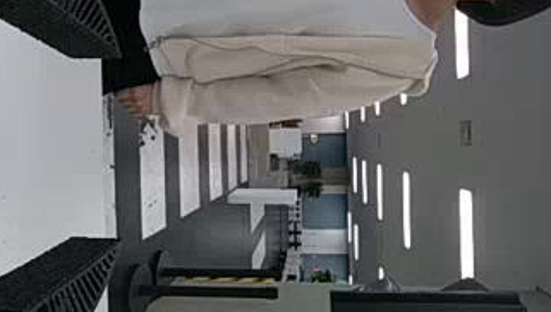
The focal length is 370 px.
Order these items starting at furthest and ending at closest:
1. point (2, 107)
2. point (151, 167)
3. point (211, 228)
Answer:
point (211, 228) → point (151, 167) → point (2, 107)

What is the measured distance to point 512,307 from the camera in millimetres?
1449

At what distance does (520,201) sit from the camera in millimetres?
2967

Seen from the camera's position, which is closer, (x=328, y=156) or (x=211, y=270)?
(x=211, y=270)

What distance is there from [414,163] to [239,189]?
2706 millimetres

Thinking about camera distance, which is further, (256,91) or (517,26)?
(517,26)

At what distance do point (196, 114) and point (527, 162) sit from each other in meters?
2.898

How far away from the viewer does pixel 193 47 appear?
719mm

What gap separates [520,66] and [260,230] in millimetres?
5804

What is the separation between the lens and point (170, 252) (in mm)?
2901

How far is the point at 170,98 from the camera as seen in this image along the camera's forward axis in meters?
0.777

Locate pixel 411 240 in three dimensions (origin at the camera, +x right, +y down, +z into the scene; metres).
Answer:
(2.139, 1.346, 6.092)

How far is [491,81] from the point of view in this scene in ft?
11.087

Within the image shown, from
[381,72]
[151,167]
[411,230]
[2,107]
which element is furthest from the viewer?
[411,230]

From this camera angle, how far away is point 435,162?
4897 mm

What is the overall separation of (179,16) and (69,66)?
9.59 inches

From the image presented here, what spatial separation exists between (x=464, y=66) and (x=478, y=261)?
76.77 inches

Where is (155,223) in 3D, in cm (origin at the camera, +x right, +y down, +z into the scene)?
(-85.4, 48.1, 260.6)

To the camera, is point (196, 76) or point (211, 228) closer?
point (196, 76)

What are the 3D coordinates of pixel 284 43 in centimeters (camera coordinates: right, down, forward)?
(1.5, -21.3, 70.3)

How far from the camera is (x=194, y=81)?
0.785 meters

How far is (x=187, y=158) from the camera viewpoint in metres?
3.334

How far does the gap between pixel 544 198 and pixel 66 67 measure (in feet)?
10.110
